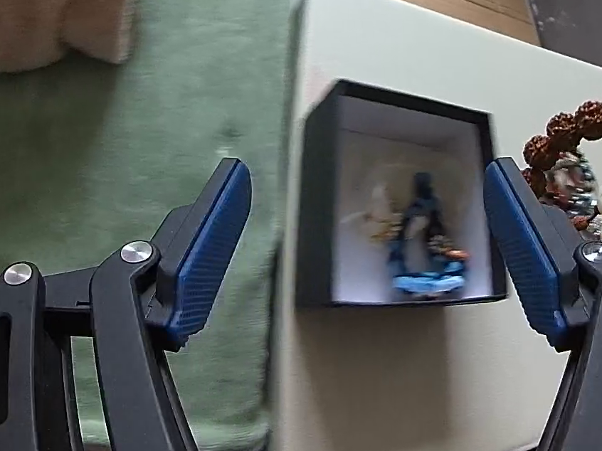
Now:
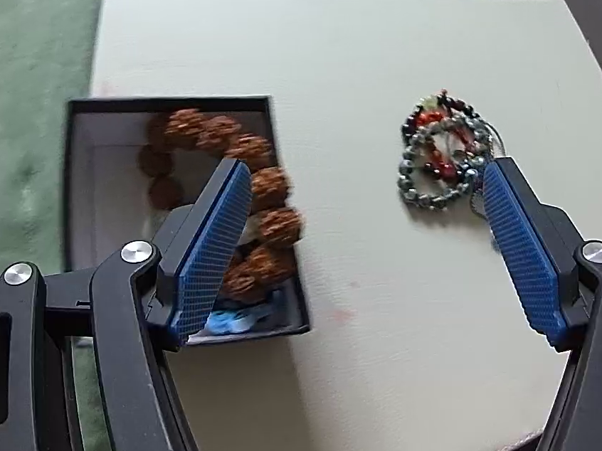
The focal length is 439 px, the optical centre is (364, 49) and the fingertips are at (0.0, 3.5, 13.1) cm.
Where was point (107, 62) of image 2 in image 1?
[315, 48]
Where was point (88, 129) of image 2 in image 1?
[344, 111]
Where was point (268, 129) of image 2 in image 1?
[482, 140]
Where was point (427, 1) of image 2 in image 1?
[530, 52]
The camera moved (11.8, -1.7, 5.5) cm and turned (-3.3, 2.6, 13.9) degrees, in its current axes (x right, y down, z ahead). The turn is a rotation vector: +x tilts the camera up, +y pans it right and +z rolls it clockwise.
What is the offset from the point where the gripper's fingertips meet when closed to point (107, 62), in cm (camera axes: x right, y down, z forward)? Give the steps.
Same point in image 1: (315, 48)
Lens distortion: too large to triangulate
Depth: about 25.0 cm
Right of the camera: about -16.7 cm
Down from the camera: about 0.9 cm
Offset = (right, down, depth) - fingertips = (-16.7, 0.9, 25.0) - (0.0, 3.5, 13.1) = (-16.7, -2.6, 11.9) cm
Between the fingers? no
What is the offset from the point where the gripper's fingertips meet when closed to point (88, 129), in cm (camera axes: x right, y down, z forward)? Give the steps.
Same point in image 1: (344, 111)
Lens distortion: too large to triangulate
Depth: about 18.3 cm
Right of the camera: about -13.6 cm
Down from the camera: about 3.9 cm
Offset = (right, down, depth) - fingertips = (-13.6, 3.9, 18.3) - (0.0, 3.5, 13.1) = (-13.6, 0.4, 5.2) cm
Between the fingers? no
